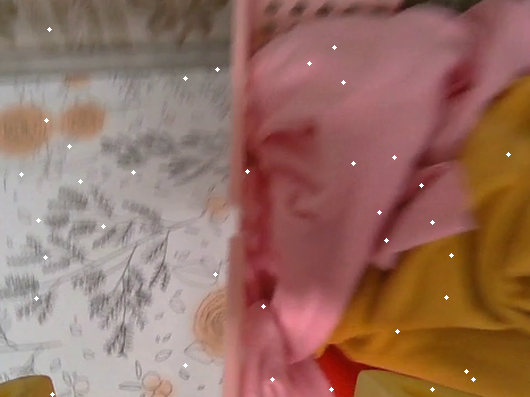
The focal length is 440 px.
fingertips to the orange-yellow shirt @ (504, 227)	113 mm.
